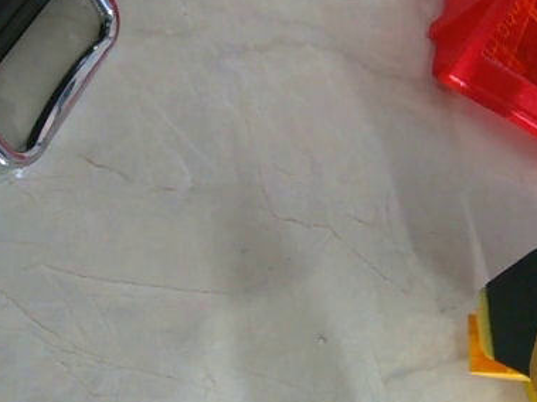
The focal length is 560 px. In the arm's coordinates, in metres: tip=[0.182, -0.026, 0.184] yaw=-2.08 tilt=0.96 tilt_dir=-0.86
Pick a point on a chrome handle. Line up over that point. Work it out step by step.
Chrome handle: pixel (72, 70)
Spot straight below the gripper: (73, 376)
Gap right in the picture ~ -0.018 m
Gap up in the picture ~ 0.139 m
Picture right, in the arm's axes = (cos(yaw), sin(yaw)) = (cos(-2.08), sin(-2.08)) = (-0.487, -0.873)
Picture up, in the arm's axes = (-sin(yaw), cos(yaw)) = (0.873, -0.487)
Move = gap right * picture right + gap up * picture up = -0.018 * (-0.487, -0.873) + 0.139 * (0.873, -0.487) = (0.130, -0.052) m
Goal = tip + move = (0.182, -0.026) + (0.130, -0.052) = (0.312, -0.078) m
Distance to move = sqrt(0.130**2 + (-0.052)**2) = 0.140 m
Lined up already (within 0.02 m)? 0.140 >= 0.02, so no
